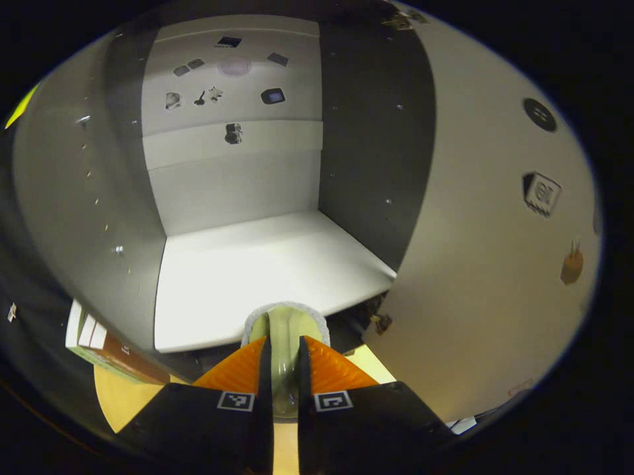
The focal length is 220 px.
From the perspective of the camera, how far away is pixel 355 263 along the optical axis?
34.6 centimetres

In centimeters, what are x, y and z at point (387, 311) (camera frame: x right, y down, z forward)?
(12.6, 14.0, 32.8)

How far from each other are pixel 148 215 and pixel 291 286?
27.2 cm

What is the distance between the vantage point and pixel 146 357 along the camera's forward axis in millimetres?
136

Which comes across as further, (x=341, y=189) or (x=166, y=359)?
(x=341, y=189)

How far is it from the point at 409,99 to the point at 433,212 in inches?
6.84

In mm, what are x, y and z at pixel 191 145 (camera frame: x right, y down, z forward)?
(-222, -196, 301)

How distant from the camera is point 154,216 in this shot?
0.296m

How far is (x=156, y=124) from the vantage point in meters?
0.244

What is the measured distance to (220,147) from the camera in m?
0.334

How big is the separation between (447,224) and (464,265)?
2.25 inches

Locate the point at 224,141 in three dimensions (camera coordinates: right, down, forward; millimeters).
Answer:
(-166, -208, 331)

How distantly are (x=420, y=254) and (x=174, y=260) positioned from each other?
390 mm

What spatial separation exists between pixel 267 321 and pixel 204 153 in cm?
34.9

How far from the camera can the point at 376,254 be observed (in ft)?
1.192

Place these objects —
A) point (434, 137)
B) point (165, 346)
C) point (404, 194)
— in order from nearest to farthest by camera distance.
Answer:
point (165, 346)
point (434, 137)
point (404, 194)

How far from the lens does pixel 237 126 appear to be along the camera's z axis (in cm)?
32.8

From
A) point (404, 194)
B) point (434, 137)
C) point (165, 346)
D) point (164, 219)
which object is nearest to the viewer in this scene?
point (165, 346)

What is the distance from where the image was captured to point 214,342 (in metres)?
0.193

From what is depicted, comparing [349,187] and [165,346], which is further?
[349,187]

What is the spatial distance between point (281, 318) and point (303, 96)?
0.455 meters

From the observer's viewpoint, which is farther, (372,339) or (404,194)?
(372,339)

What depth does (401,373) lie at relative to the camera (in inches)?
11.69
